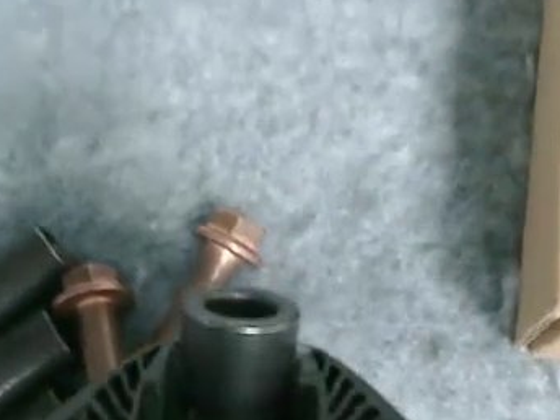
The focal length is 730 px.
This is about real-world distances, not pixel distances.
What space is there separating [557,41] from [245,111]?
0.083 meters

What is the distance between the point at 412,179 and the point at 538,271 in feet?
0.149

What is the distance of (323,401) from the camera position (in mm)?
112

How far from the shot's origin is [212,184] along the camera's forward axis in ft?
0.658

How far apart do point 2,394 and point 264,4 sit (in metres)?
0.130

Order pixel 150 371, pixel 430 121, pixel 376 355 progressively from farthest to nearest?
1. pixel 430 121
2. pixel 376 355
3. pixel 150 371

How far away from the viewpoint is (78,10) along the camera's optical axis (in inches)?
8.84

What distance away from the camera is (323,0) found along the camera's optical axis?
0.217m

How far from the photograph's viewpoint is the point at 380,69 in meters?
0.208

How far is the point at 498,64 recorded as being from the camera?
0.670 feet

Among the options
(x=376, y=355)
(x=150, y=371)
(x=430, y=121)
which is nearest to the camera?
(x=150, y=371)

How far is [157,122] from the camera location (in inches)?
8.22

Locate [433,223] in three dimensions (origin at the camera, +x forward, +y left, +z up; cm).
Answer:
(19.0, -4.0, -0.4)

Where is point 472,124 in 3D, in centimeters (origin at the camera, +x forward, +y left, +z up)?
(19.9, -5.2, 2.3)

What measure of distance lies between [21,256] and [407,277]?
0.098 meters

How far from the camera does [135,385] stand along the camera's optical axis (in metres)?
0.115

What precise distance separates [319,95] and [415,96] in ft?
0.087

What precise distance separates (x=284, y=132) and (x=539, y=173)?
0.068 metres

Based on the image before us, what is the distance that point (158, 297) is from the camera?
0.627ft

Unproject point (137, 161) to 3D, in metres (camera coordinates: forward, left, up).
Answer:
(0.205, 0.040, 0.013)

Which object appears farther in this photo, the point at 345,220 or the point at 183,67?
the point at 183,67

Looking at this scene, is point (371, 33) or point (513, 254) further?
point (371, 33)
